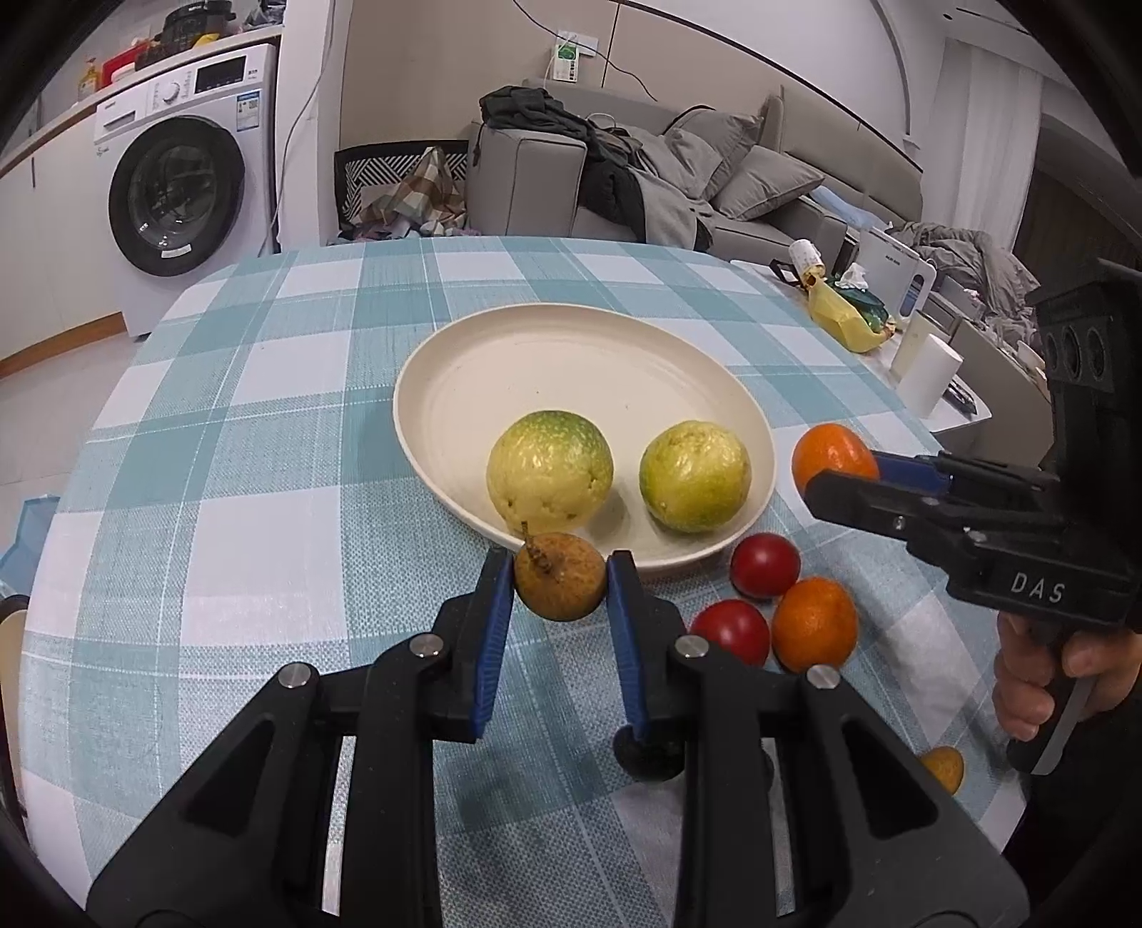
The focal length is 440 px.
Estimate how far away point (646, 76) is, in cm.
135.8
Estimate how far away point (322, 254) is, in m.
0.376
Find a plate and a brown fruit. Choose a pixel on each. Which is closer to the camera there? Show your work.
Plate: pixel (457, 400), depth ~ 23.1 cm
Brown fruit: pixel (561, 577), depth ~ 11.0 cm
Depths: 11.0 < 23.1
Closer: brown fruit
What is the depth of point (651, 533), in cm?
18.9
